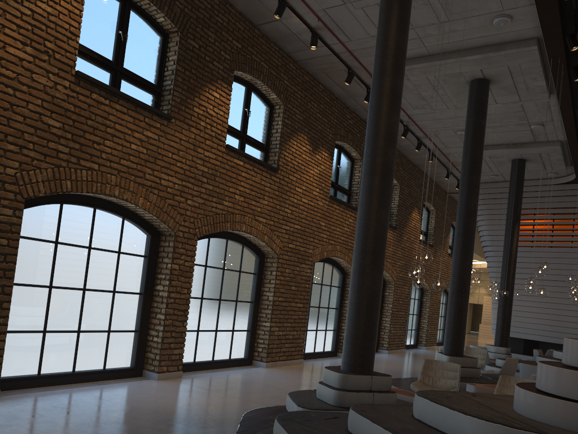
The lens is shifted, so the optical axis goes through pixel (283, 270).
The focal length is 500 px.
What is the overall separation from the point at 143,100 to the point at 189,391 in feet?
13.8

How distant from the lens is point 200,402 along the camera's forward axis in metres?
6.40

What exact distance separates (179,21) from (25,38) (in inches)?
99.3

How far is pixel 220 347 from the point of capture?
9210 mm

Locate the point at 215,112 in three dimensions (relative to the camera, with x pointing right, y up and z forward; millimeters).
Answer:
(-1107, 2576, 8115)

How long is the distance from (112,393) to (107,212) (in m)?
2.47

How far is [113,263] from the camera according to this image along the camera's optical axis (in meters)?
7.08

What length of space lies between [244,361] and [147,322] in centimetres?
271

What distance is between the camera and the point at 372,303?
5628 millimetres

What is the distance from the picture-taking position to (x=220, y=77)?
8.14 metres

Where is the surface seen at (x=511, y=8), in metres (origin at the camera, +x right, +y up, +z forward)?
(3.43, 3.94, 7.49)

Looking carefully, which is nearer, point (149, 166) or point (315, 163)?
point (149, 166)

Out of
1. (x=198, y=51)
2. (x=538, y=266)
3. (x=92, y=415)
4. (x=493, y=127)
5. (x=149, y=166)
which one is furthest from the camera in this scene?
(x=538, y=266)

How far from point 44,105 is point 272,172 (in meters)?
4.63

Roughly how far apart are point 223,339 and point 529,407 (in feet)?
22.0

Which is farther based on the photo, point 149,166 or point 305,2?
point 305,2

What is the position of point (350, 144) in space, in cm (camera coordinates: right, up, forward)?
(167, 311, 1226)

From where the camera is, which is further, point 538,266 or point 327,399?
point 538,266

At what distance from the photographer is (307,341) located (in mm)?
11928

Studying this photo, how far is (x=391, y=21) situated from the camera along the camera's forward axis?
577 cm

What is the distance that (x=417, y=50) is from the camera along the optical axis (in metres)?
9.00

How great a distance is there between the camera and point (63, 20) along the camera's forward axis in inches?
229

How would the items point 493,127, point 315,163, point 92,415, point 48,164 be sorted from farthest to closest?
point 493,127
point 315,163
point 48,164
point 92,415
